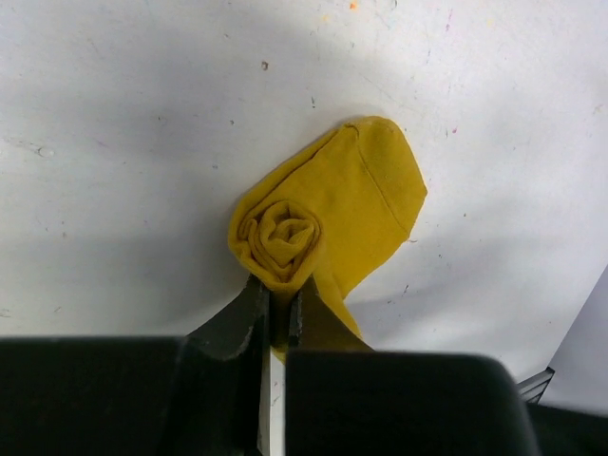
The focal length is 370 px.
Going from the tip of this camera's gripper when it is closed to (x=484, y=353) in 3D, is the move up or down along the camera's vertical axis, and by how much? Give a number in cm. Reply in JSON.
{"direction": "down", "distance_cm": 11.1}

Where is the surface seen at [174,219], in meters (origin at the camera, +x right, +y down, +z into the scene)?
(-0.047, -0.004, 0.137)

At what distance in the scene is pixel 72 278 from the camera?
125 millimetres

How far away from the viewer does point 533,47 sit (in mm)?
215

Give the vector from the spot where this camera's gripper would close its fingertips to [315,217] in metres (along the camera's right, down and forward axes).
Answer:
(0.011, -0.023, 0.005)

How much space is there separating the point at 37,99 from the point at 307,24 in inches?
3.55

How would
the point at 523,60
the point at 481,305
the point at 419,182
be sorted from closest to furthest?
the point at 419,182
the point at 523,60
the point at 481,305

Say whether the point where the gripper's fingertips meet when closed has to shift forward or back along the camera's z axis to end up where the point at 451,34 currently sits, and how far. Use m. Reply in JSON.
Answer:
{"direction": "forward", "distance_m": 0.026}

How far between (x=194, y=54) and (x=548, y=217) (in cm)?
33.5

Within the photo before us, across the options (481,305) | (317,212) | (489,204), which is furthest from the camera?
(481,305)

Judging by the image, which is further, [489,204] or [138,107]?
[489,204]

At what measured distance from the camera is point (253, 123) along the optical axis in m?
0.14

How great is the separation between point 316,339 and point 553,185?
1.038ft

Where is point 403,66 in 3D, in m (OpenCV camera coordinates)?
(0.045, -0.074, 0.167)

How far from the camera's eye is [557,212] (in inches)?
13.29

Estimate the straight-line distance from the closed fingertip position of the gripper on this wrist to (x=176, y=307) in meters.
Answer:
0.05

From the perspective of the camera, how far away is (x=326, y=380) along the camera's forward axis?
0.03m

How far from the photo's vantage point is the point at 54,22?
0.315 feet

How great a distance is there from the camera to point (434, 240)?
0.793 ft

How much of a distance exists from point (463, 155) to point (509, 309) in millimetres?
227

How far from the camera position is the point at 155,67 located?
4.45 inches

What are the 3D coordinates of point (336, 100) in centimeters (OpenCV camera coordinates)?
(1.4, -5.4, 15.5)

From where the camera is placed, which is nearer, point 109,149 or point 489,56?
point 109,149

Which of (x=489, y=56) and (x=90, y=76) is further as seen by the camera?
(x=489, y=56)

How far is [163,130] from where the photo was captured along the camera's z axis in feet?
0.40

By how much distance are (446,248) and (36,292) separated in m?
0.23

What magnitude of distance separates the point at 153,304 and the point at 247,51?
0.10 m
